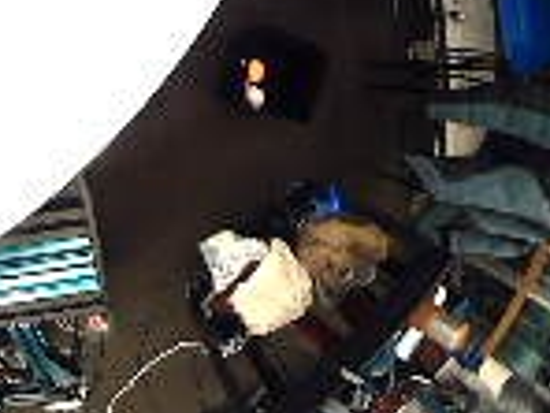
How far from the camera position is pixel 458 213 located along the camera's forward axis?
1.111 m

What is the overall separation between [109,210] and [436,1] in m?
2.216

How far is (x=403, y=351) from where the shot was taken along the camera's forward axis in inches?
34.20

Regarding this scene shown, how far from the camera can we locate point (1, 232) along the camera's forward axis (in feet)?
0.714

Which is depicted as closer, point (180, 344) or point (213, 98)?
point (213, 98)

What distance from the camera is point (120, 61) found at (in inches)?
9.23

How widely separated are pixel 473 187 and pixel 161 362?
1.700m

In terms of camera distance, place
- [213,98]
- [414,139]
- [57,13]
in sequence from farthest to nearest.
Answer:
1. [414,139]
2. [213,98]
3. [57,13]

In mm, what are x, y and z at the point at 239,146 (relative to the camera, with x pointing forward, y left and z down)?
(1123, 141, -245)

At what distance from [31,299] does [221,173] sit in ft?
2.845

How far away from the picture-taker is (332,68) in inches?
48.68

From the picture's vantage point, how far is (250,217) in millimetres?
1271

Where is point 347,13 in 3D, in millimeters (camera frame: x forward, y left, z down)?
(1179, -380, -929)

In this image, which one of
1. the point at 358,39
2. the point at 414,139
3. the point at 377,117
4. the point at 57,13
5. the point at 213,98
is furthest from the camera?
the point at 414,139

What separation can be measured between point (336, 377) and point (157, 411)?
156.6 cm

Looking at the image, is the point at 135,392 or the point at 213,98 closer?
the point at 213,98

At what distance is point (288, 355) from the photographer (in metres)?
1.778

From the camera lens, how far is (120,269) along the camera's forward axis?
1.027 m

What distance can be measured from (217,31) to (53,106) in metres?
0.886

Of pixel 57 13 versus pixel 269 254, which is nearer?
pixel 57 13

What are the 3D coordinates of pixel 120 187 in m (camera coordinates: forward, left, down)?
(0.922, 0.561, -0.068)

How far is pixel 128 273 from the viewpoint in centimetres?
105.0

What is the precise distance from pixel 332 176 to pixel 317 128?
0.926ft
